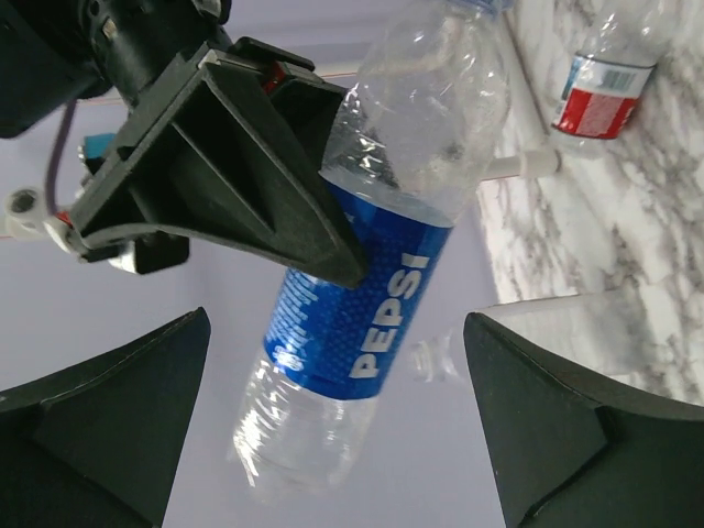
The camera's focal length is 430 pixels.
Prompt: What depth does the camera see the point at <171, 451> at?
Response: 11.9 centimetres.

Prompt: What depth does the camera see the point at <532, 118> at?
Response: 54.7 centimetres.

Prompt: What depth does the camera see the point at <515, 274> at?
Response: 68.2 centimetres.

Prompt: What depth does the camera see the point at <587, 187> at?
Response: 47.7 centimetres.

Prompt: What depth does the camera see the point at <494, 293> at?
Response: 77.7 centimetres.

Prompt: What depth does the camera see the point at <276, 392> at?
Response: 16.9 centimetres.

